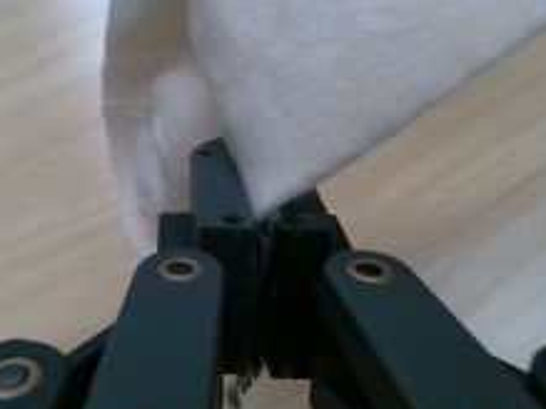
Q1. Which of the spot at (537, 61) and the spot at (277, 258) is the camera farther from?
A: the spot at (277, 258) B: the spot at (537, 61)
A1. B

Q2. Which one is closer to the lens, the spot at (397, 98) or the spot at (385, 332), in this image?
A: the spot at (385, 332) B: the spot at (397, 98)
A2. A

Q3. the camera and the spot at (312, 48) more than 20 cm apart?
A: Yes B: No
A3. B

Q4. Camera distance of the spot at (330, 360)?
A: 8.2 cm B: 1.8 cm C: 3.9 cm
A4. A

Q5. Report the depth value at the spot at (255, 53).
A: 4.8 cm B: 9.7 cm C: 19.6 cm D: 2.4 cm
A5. B

